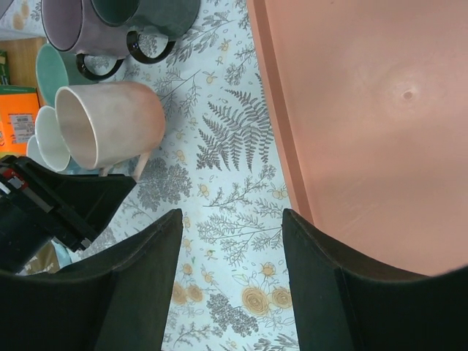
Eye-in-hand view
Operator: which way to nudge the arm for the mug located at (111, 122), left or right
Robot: Left
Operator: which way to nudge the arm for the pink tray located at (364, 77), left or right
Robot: Right
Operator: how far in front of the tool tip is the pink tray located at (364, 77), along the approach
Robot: 14.6 centimeters
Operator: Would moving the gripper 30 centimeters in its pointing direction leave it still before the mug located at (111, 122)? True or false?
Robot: False
